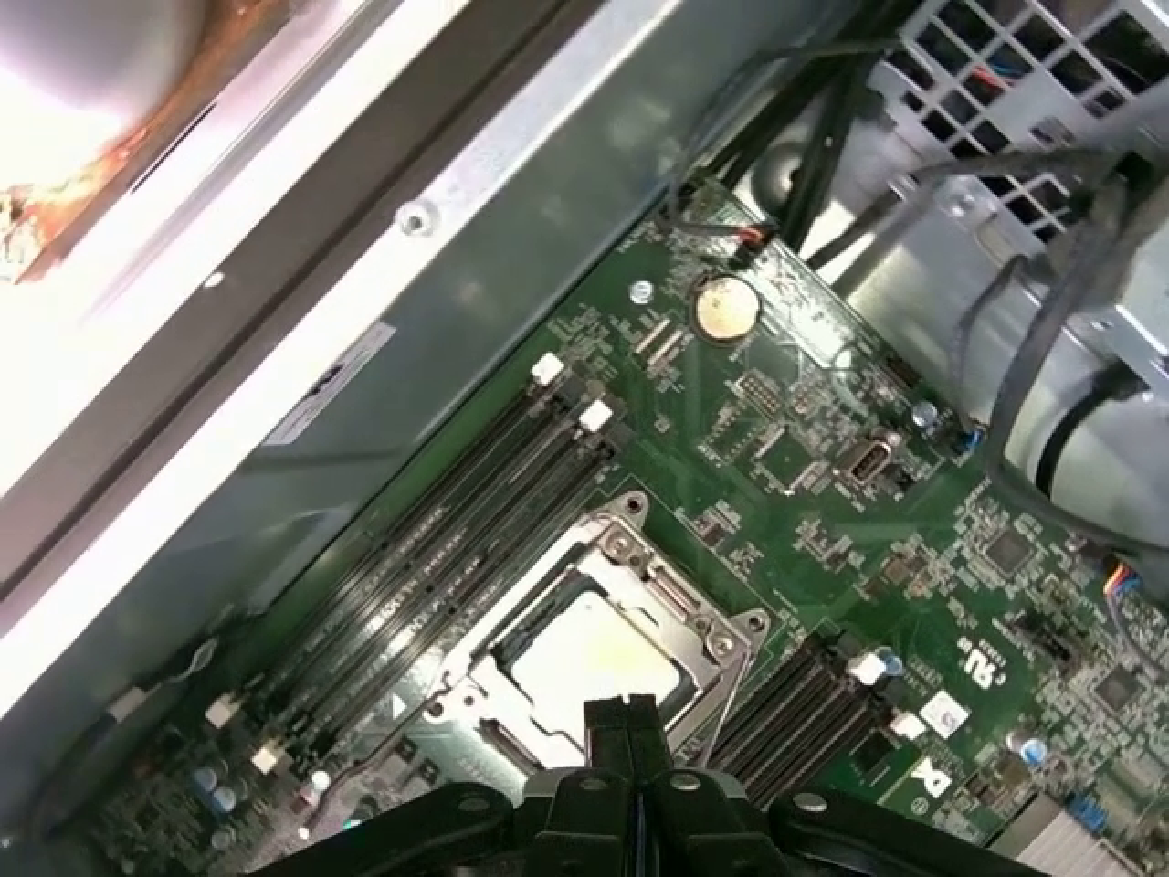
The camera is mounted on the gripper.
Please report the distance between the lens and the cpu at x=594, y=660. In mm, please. About 230 mm.
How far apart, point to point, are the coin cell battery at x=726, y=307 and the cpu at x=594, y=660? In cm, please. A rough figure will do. About 12 cm.
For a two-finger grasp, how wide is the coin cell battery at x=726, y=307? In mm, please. About 21 mm.
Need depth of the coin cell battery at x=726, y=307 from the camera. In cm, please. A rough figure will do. About 23 cm.
